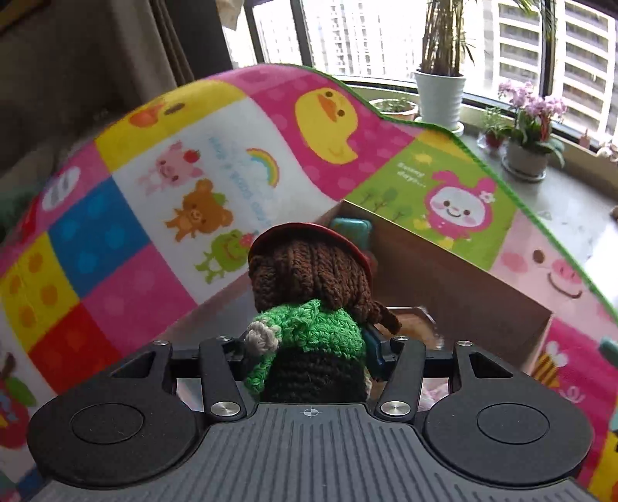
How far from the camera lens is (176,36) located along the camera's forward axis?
1.626 ft

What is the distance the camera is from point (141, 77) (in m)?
0.460

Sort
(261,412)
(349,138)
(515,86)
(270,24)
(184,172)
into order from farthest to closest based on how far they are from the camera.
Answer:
(270,24) → (515,86) → (349,138) → (184,172) → (261,412)

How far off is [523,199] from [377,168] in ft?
3.804

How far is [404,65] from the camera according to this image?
1.727m

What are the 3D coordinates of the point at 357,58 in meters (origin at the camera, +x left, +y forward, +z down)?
(-0.376, 1.914, -1.588)

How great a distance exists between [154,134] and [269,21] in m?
2.735

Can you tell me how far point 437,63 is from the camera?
123.3 cm

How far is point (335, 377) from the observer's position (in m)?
0.101

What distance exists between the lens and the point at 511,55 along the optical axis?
1110 mm

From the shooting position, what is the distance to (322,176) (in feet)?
1.196

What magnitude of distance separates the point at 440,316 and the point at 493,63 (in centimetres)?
191.2

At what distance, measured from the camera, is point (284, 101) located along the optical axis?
34.5 centimetres

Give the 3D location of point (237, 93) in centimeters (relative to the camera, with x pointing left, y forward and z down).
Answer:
(9.6, 32.6, -21.1)

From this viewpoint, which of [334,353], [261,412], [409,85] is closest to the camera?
[261,412]

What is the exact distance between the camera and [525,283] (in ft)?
0.750

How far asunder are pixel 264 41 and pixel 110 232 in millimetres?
2953

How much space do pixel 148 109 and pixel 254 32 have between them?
279.0 centimetres

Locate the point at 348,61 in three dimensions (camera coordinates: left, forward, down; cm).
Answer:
(-31.2, 197.6, -159.6)

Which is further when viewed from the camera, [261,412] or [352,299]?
[352,299]

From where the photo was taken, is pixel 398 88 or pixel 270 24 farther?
pixel 270 24

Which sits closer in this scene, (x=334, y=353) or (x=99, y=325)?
(x=334, y=353)

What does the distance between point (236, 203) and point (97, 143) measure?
0.766 feet
